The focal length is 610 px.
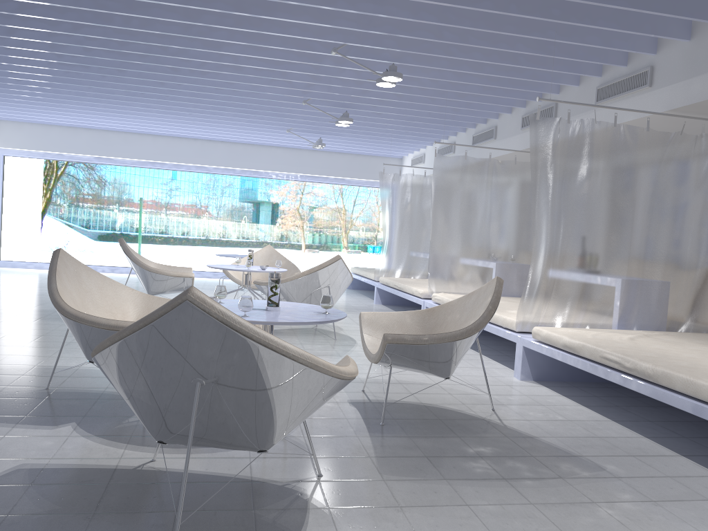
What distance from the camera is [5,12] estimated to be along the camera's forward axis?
4.69 m

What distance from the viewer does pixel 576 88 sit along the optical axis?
5.71 meters

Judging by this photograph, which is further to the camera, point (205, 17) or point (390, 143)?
point (390, 143)

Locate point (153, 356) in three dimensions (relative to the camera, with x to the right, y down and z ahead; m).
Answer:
(-0.58, 0.26, 1.78)

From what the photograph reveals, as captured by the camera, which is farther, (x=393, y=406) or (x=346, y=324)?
(x=346, y=324)

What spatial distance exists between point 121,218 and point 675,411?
1096cm

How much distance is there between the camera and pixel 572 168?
4.35 metres

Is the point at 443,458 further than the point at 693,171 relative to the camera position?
No

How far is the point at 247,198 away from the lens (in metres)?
12.7

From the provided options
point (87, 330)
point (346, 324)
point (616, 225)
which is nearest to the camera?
point (87, 330)

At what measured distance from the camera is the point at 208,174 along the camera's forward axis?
12.6m

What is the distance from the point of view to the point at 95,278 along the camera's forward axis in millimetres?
3405

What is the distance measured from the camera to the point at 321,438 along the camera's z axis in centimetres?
279

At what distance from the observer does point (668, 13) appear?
3.86 meters

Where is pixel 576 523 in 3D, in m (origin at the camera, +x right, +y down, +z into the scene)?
(0.76, 0.88, 2.09)

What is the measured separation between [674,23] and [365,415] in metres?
3.45

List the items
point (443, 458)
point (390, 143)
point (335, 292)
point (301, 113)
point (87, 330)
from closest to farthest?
1. point (443, 458)
2. point (87, 330)
3. point (335, 292)
4. point (301, 113)
5. point (390, 143)

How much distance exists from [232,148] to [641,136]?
25.7 ft

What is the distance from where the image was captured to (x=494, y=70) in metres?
5.49

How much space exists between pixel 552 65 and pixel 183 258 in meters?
9.12

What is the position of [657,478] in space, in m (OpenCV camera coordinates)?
(1.27, 0.89, 2.57)

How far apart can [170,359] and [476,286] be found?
5.19 meters

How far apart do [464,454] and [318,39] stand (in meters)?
3.45
